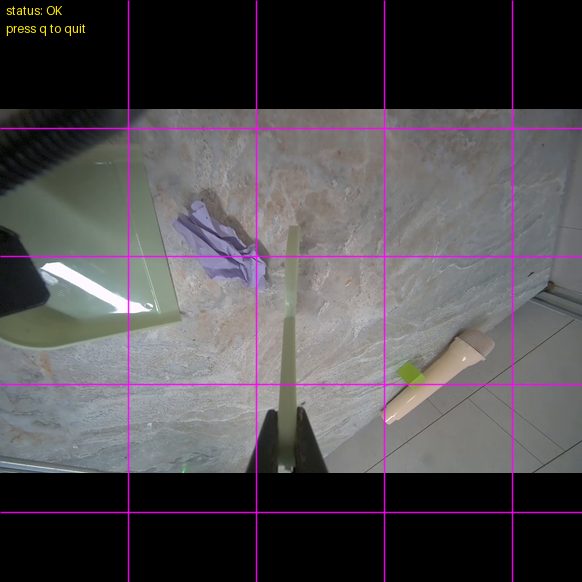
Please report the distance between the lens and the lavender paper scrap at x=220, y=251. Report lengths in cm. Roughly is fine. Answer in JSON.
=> {"result_cm": 19}
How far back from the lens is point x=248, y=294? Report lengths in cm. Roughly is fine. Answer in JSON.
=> {"result_cm": 22}
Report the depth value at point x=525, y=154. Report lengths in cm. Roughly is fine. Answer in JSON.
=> {"result_cm": 23}
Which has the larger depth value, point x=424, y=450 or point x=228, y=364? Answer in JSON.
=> {"result": "point x=424, y=450"}
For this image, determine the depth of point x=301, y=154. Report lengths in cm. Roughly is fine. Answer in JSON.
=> {"result_cm": 17}
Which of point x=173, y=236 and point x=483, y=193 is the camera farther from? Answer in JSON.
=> {"result": "point x=483, y=193"}
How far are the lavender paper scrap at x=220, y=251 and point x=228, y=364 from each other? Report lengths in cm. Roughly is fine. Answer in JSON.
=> {"result_cm": 13}
